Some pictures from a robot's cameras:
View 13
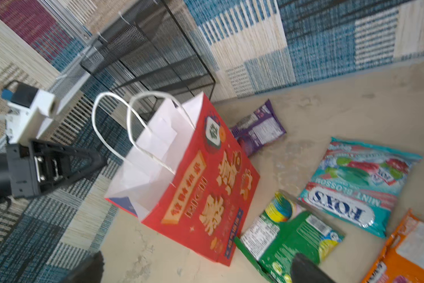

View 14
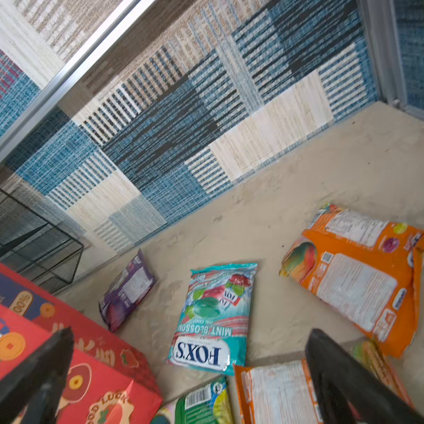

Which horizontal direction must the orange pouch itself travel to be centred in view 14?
Left

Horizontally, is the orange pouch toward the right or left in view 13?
Right

